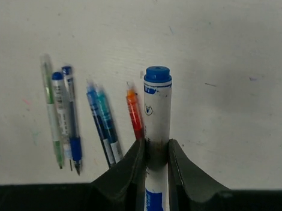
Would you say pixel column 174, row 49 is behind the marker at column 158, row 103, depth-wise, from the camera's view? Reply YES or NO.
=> YES
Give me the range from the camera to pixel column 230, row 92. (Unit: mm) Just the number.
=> 185
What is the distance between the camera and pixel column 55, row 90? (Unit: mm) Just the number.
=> 255
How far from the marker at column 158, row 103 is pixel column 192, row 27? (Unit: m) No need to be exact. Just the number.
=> 0.09
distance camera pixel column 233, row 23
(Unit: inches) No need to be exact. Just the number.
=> 7
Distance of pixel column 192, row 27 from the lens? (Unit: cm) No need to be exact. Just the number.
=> 18
